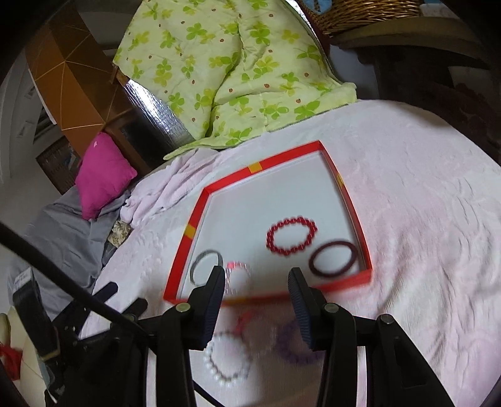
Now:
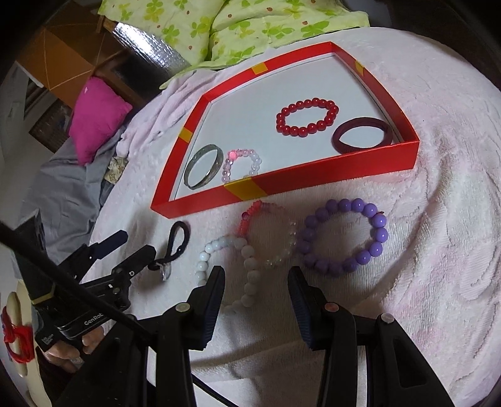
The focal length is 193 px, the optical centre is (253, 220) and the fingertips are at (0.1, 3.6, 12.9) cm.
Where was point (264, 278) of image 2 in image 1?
[253, 365]
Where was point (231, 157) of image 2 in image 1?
[230, 267]
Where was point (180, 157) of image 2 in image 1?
[186, 253]
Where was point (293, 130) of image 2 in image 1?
[279, 250]
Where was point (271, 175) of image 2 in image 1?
[260, 298]
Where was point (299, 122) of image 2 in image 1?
[284, 241]
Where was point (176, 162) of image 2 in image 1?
[182, 259]
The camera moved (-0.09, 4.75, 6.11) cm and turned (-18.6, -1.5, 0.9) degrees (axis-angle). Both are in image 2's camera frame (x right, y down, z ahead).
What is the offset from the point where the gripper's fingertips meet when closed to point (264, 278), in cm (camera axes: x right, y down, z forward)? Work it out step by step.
Match in image 1: (253, 365)
Lens distortion: too large to triangulate
Estimated depth: about 13.4 cm
Right of the camera = (x - centre x) * depth / focal length = (264 - 253) * 13.4 / 193 = 0.8 cm
Down from the camera = (y - centre y) * depth / focal length = (278 - 220) * 13.4 / 193 = 4.0 cm
Offset = (right, down, depth) - fingertips = (0.8, 4.0, 13.4) - (0.1, 3.6, 12.9) = (0.7, 0.4, 0.5) cm
Between the fingers? yes
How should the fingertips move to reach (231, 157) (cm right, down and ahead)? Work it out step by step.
Match in image 1: (230, 267)
Lens distortion: too large to triangulate
Estimated depth: about 19.7 cm
Right of the camera: about -2.4 cm
Down from the camera: about -6.8 cm
Offset = (right, down, depth) - fingertips = (-2.4, -6.8, 19.7) - (0.1, 3.6, 12.9) = (-2.5, -10.4, 6.8) cm
Between the fingers? no
